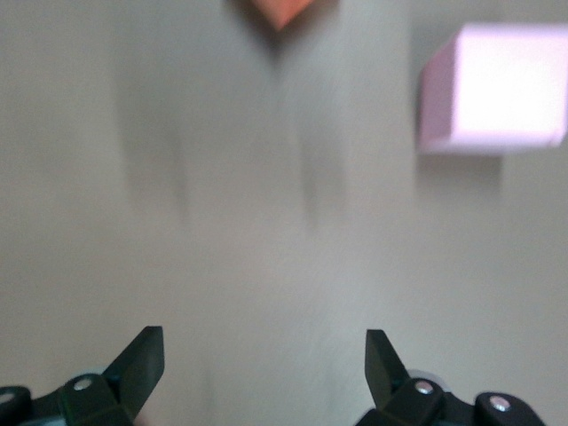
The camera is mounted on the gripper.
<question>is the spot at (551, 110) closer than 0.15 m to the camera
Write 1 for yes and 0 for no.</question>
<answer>0</answer>
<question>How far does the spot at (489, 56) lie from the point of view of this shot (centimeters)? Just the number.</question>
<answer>19.0</answer>
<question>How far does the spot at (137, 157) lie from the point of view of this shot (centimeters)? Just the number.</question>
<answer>26.0</answer>
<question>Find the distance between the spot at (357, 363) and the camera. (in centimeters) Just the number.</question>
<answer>27.1</answer>
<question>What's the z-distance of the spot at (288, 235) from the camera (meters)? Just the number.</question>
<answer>0.262</answer>
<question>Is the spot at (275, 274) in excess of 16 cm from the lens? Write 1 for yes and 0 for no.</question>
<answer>1</answer>
